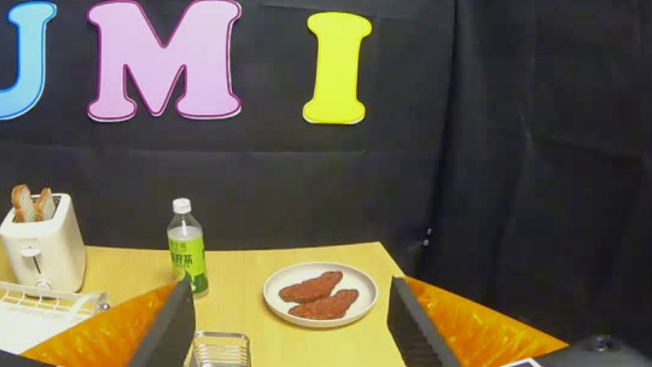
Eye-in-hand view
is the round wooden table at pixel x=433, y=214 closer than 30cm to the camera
The camera can't see the round wooden table from here.
